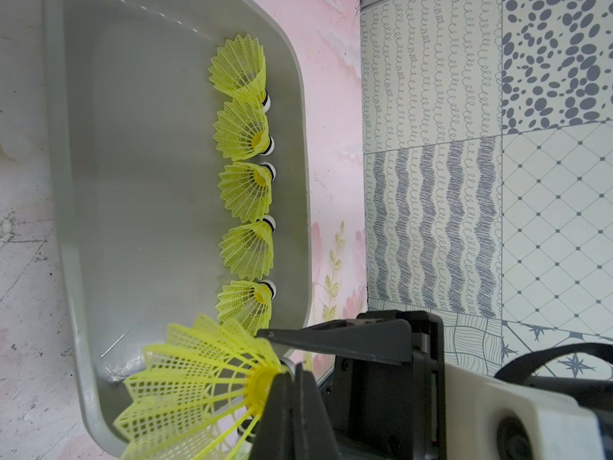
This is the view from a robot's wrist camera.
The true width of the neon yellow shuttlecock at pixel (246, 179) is 5.7 cm.
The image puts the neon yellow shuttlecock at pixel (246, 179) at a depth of 34.0 cm.
